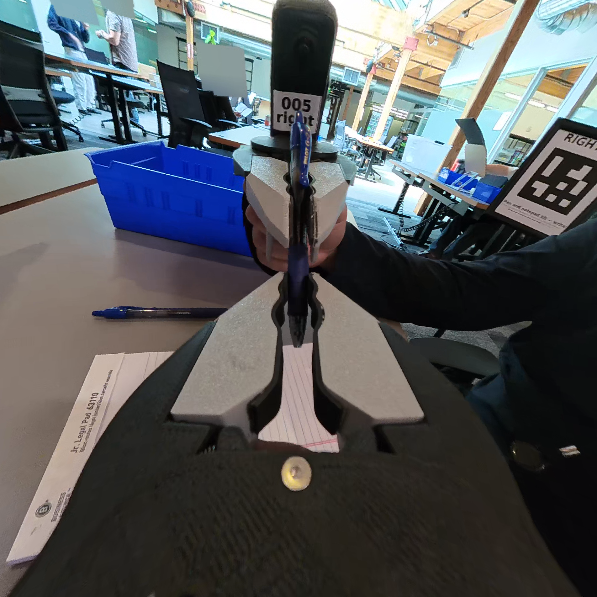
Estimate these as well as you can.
Operator: dist the surface at column 484, row 35 to the worktop at column 57, row 273?
Robot: 746.3 cm
Operator: How far does the worktop at column 57, row 273 lie from the point of view of this shot?
Robot: 28.8 cm
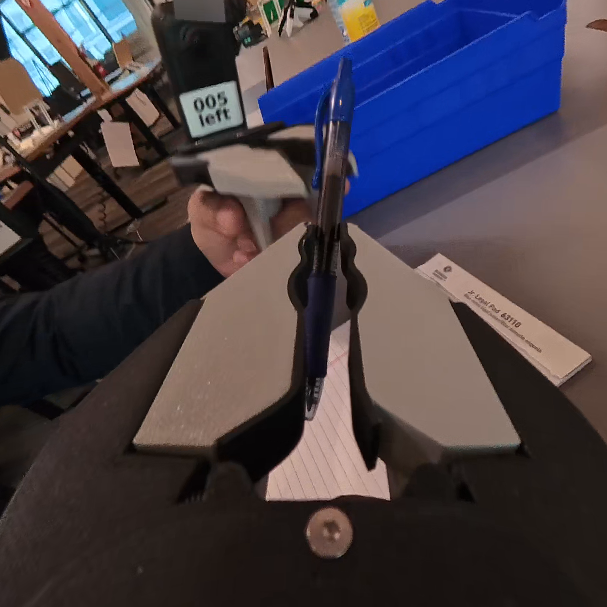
Operator: dist the blue pen at column 328, row 151 to the blue bin at column 442, row 101?
Robot: 23.4 cm
Operator: How far does the blue bin at column 442, row 101 lie from the point of view of this shot?
Robot: 31.6 cm
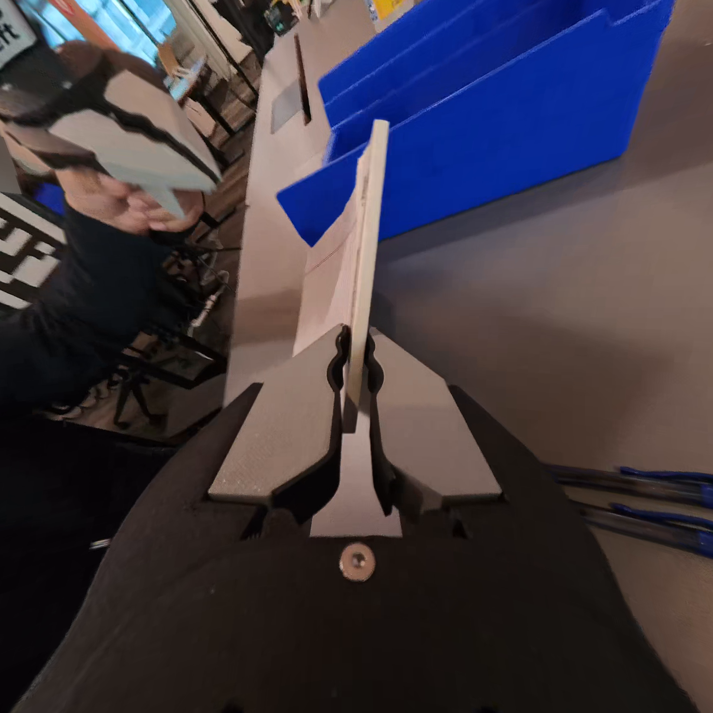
Operator: dist the grey tabletop at column 540, row 308 to the surface at column 373, row 470?
Robot: 19.1 cm
Operator: How far does the blue bin at column 501, row 135 lie from the point of view of this shot?
Robot: 22.1 cm
